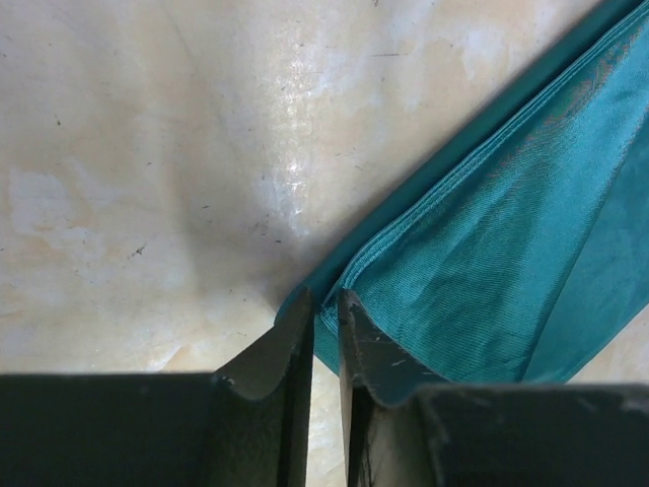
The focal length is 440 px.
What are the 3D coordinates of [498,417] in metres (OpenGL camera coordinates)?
(0.013, -0.013, -0.031)

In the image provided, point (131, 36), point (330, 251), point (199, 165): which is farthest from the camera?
point (330, 251)

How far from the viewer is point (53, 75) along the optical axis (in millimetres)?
101

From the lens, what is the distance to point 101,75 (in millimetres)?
106

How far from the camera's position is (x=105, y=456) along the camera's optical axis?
30 mm

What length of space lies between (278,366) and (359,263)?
8.7 centimetres

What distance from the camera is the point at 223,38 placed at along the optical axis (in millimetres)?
114

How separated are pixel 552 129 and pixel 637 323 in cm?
23.7

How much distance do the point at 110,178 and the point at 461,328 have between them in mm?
172

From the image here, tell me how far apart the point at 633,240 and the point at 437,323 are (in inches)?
5.98

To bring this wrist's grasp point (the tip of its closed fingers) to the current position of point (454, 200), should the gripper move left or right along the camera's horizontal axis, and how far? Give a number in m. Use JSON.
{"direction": "right", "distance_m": 0.052}

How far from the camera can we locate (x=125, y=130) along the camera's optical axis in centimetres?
11.3

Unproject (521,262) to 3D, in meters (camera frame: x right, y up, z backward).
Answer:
(0.098, -0.009, -0.217)

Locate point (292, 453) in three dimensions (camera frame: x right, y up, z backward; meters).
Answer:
(-0.006, -0.037, -0.077)

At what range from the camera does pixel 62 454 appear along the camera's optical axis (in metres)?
0.03

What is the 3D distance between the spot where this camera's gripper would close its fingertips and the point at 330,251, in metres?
0.02

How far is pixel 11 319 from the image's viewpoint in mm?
121

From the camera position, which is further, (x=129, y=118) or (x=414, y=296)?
(x=414, y=296)

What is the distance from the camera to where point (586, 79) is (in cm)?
18.0

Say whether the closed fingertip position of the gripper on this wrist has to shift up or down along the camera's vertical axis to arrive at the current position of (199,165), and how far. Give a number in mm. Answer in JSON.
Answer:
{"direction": "up", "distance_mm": 42}

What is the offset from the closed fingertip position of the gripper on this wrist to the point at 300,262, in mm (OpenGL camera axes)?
(-9, 13, -10)

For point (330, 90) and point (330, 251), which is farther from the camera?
point (330, 251)

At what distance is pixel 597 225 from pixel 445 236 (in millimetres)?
113

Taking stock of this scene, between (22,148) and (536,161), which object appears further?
(536,161)

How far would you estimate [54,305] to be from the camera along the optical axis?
12.5 cm

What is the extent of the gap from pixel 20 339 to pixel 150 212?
0.05 m

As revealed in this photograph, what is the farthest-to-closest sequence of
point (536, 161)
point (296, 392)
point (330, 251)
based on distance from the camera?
point (536, 161) > point (330, 251) > point (296, 392)
